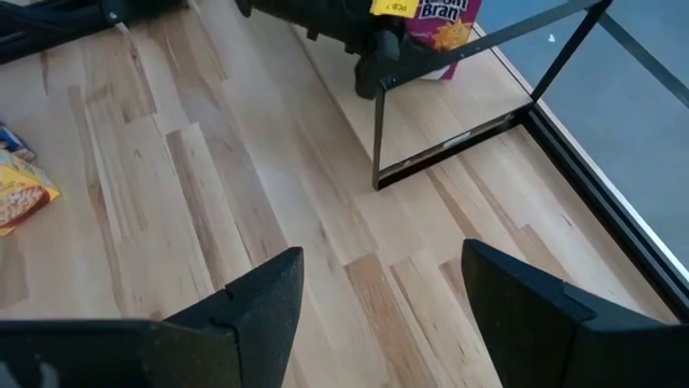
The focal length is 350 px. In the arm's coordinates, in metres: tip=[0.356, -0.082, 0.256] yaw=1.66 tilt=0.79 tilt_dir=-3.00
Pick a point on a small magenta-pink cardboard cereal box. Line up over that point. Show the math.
Small magenta-pink cardboard cereal box: at (441, 25)
Going straight down, the gripper lands at: (376, 322)
Error right in the image ≈ 0.068 m
Error up in the image ≈ 0.262 m
Image right, in the arm's axes = (cos(yaw), sin(yaw)) = (cos(1.66), sin(1.66)) = (-0.089, 0.996)
Image up, in the arm's axes = (-sin(yaw), cos(yaw)) = (-0.996, -0.089)
Move = error right × image right + error up × image up = 0.068 × (-0.089, 0.996) + 0.262 × (-0.996, -0.089) = (-0.267, 0.044) m
Goal = tip + move = (0.356, -0.082) + (-0.267, 0.044) = (0.089, -0.038) m
Distance to move = √((-0.267)² + 0.044²) = 0.271 m
Lined up already (within 0.02 m)? 0.271 ≥ 0.02, so no
